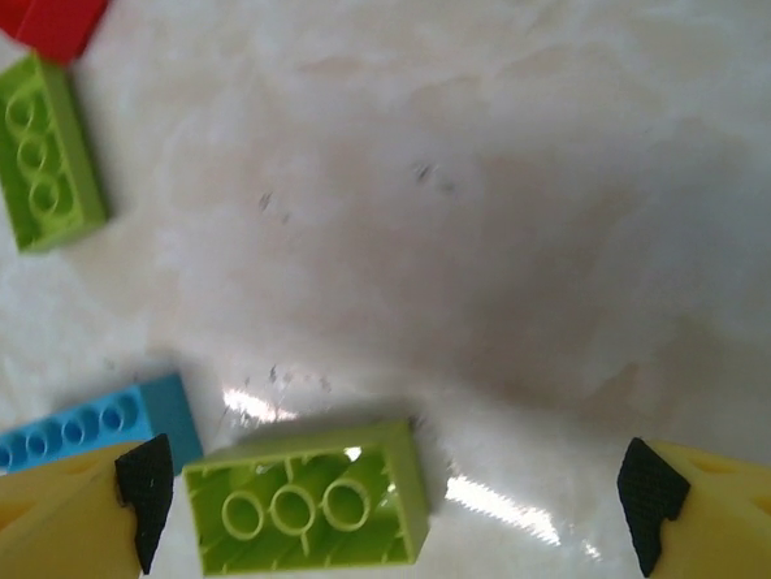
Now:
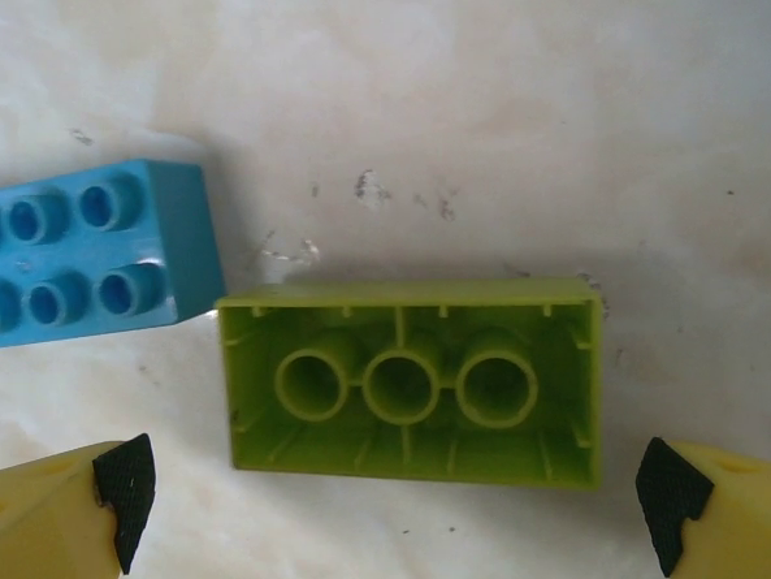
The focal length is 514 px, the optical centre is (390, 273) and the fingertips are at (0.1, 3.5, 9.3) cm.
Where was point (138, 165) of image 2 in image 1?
[134, 388]
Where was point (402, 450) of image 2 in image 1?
[303, 552]
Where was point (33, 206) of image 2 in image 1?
[77, 422]
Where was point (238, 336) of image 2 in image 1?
[197, 489]
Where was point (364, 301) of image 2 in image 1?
[266, 457]
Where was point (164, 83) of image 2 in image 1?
[152, 326]
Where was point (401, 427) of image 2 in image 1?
[300, 536]
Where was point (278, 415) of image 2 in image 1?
[233, 538]
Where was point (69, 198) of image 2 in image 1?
[97, 413]
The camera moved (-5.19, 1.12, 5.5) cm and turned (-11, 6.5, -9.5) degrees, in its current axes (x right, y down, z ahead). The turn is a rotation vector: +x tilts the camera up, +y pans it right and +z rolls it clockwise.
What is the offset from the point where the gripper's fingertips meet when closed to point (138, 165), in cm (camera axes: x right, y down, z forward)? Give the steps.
Match in image 1: (134, 388)
Lens distortion: small
Without the rotation = (134, 388) rotated by (11, -6.5, 9.5) degrees = (53, 241)
Shift in x = 53 - 138 = -85 px
Pixels from centre = 53 - 390 = -337 px
Depth = (focal length * move right - pixels from centre * move ahead) / shift = (514 * (-5.19) - (-337) * 5.5) / (-85) = (-2667.66 - (-1853.5)) / (-85) = -814.16 / (-85) = 9.6 cm
Right of the camera = (x - centre x) * depth / focal length = (138 - 390) * 9.6 / 514 = -4.7 cm
Down from the camera = (y - centre y) * depth / focal length = (165 - 273) * 9.6 / 514 = -2.0 cm
From the fingertips = (right, down, depth) - fingertips = (-4.7, -2.0, 9.6) - (0.1, 3.5, 9.3) = (-4.8, -5.5, 0.3) cm
Would the fingertips close on that exact spot? no
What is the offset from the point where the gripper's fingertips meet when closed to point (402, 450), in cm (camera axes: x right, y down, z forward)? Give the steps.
Match in image 1: (303, 552)
Lens distortion: small
Without the rotation = (303, 552) rotated by (11, -6.5, 9.5) degrees = (216, 420)
Shift in x = 216 - 402 = -186 px
Pixels from centre = 216 - 390 = -174 px
Depth = (focal length * move right - pixels from centre * move ahead) / shift = (514 * (-5.19) - (-174) * 5.5) / (-186) = (-2667.66 - (-957)) / (-186) = -1710.66 / (-186) = 9.2 cm
Right of the camera = (x - centre x) * depth / focal length = (402 - 390) * 9.2 / 514 = 0.2 cm
Down from the camera = (y - centre y) * depth / focal length = (450 - 273) * 9.2 / 514 = 3.2 cm
From the fingertips = (right, down, depth) - fingertips = (0.2, 3.2, 9.2) - (0.1, 3.5, 9.3) = (0.1, -0.3, -0.1) cm
Would the fingertips close on that exact spot? yes
